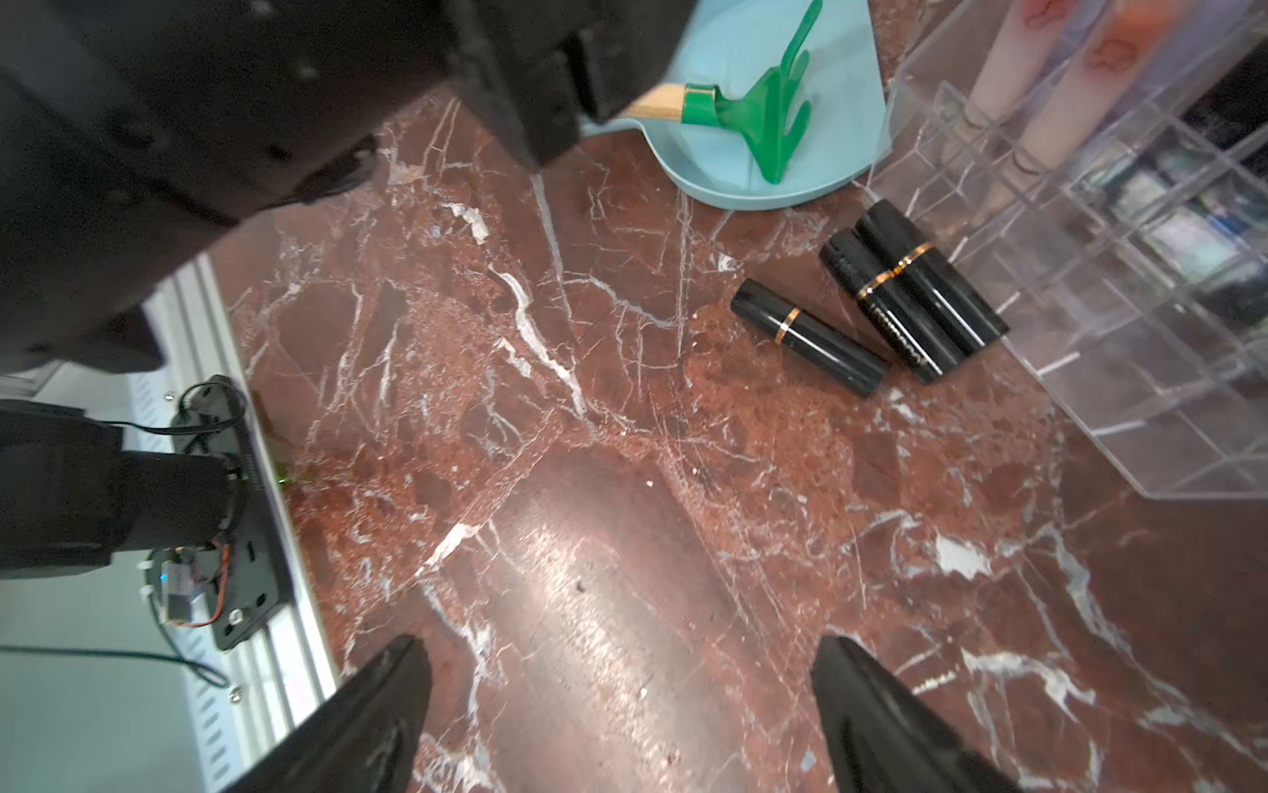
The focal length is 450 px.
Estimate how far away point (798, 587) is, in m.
0.21
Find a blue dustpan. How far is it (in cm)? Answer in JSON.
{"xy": [737, 34], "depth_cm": 27.5}
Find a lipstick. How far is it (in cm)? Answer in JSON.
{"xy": [799, 332], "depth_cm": 21.6}
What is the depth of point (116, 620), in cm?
37.6
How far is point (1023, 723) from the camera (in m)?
0.18
